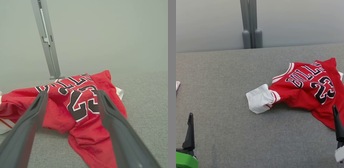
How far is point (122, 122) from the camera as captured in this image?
79 millimetres

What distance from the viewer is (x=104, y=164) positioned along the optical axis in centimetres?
18.6

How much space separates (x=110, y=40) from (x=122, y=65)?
0.172 metres

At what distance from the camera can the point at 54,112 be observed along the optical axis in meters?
0.227

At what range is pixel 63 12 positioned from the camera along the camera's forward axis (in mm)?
632

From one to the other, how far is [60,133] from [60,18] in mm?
611

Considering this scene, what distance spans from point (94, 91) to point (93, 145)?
0.097m

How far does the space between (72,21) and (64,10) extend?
2.57 inches

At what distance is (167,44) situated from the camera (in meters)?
0.732

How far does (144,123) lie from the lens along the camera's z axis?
26.3 cm

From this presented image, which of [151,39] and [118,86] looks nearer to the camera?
[118,86]

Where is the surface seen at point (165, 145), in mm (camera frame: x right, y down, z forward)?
(139, 106, 222)

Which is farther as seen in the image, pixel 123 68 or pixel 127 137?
pixel 123 68

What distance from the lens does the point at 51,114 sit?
22.4 centimetres

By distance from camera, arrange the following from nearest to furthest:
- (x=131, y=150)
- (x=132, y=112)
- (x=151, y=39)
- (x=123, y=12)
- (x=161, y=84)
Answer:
1. (x=131, y=150)
2. (x=132, y=112)
3. (x=161, y=84)
4. (x=123, y=12)
5. (x=151, y=39)

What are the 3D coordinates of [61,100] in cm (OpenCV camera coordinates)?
(-4.3, 3.2, 23.3)

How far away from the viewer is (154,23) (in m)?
0.674

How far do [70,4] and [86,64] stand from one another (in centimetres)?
33.8

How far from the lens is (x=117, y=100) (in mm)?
278

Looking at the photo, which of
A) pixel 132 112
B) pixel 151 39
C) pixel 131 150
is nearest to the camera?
pixel 131 150

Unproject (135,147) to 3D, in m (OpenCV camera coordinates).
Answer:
(0.026, 0.032, 0.064)

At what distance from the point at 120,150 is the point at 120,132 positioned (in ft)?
0.033

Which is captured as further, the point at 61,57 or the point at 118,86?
the point at 61,57
